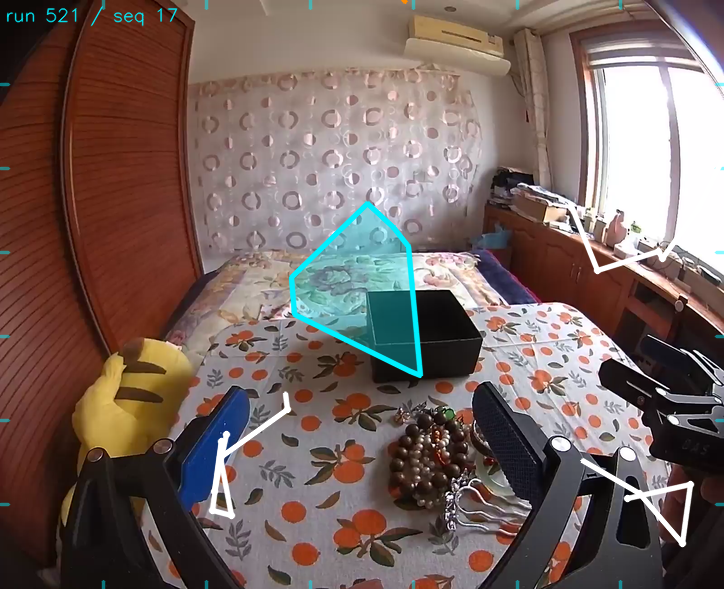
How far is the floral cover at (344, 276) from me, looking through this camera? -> 127.1 cm.
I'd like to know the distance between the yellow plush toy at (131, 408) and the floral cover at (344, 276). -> 103.9 cm.
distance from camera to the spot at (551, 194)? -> 148.0 cm.
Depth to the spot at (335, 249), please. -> 221.5 cm.
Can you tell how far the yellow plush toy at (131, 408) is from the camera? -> 33.5 cm.
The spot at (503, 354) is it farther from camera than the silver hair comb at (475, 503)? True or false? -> True.
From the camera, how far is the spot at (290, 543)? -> 15.5 cm.
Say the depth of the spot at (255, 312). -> 95.6 cm.
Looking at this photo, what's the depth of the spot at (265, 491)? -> 19.6 cm.
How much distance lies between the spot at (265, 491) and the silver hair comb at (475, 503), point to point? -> 18.3 cm.
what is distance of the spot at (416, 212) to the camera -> 212.6 cm.
